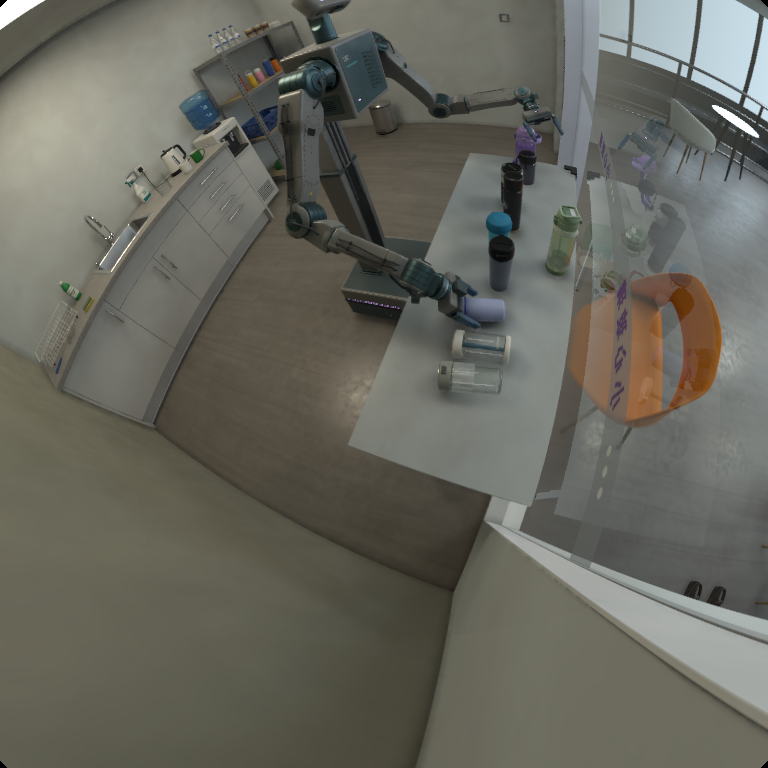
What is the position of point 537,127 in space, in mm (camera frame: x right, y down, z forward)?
(1556, -2600, 2302)

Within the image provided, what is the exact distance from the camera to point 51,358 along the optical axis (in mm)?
1408

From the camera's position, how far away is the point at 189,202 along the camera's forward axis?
5.840 ft

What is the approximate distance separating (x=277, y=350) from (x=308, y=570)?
1.401 metres

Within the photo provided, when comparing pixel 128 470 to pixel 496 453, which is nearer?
pixel 496 453

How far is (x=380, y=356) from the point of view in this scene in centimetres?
179.3

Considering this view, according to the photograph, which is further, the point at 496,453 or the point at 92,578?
the point at 496,453

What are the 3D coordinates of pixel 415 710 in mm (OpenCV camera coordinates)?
(57, 593, 373)

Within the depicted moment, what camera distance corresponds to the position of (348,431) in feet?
5.499

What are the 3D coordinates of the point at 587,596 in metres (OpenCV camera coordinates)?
(0.136, 0.142, 0.154)

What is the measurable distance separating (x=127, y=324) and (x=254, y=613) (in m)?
2.011

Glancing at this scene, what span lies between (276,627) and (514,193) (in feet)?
4.307

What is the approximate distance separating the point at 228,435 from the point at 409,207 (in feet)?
6.770

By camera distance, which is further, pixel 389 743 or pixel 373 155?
pixel 373 155

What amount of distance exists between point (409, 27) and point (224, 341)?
10.980ft

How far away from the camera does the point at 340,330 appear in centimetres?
192.5

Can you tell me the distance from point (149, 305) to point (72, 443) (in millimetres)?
1313

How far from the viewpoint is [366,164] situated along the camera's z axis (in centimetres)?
261.3

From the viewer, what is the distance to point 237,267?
8.070 ft

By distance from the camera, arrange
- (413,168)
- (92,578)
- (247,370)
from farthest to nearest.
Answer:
(413,168), (247,370), (92,578)

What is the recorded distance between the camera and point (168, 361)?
2.120 metres

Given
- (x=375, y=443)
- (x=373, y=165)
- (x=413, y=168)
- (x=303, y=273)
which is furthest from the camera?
(x=373, y=165)

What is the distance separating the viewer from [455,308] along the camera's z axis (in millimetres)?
780
